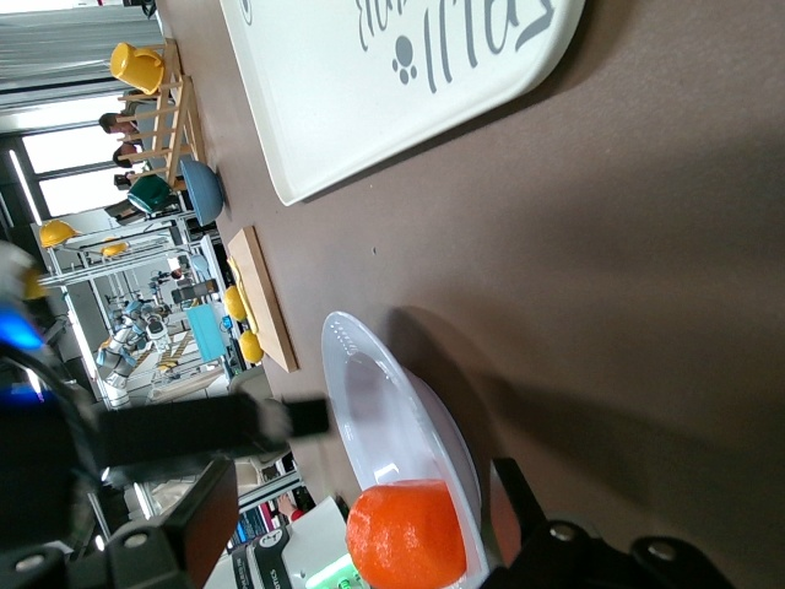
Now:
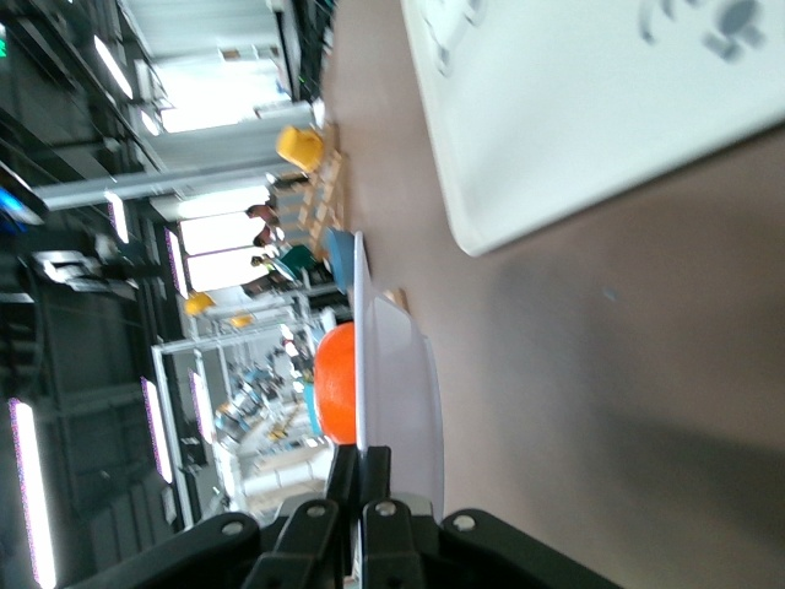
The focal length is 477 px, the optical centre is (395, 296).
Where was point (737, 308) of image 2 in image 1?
[432, 272]
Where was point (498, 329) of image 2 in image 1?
[318, 271]
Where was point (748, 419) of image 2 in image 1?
[445, 351]
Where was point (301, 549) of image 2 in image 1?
on the gripper
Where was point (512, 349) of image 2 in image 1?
[328, 289]
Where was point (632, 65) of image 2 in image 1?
[358, 64]
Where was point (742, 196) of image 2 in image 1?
[425, 189]
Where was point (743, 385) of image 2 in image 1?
[440, 328]
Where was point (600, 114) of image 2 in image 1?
[347, 100]
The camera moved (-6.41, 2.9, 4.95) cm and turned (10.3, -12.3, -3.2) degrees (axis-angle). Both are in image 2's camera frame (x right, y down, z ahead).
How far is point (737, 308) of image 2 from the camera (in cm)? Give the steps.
In image 1: (432, 272)
Lens distortion: small
With the camera's turn undone = (432, 272) rotated by (-10.3, 12.3, 3.2) degrees = (538, 364)
Parallax in x = 538 − 737 = -199 px
Pixels from centre = 538 − 395 = 143 px
Depth = (focal length × move right − pixels from centre × move ahead) ÷ parallax = (477 × (-6.41) − 143 × 4.95) ÷ (-199) = (-3057.57 − 707.85) ÷ (-199) = -3765.42 ÷ (-199) = 18.9 cm
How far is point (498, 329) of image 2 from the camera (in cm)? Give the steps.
In image 1: (318, 271)
Lens distortion: small
With the camera's turn undone = (318, 271) rotated by (-10.3, 12.3, 3.2) degrees = (420, 356)
Parallax in x = 420 − 498 = -78 px
Pixels from centre = 420 − 395 = 25 px
Depth = (focal length × move right − pixels from centre × move ahead) ÷ parallax = (477 × (-6.41) − 25 × 4.95) ÷ (-78) = (-3057.57 − 123.75) ÷ (-78) = -3181.32 ÷ (-78) = 40.8 cm
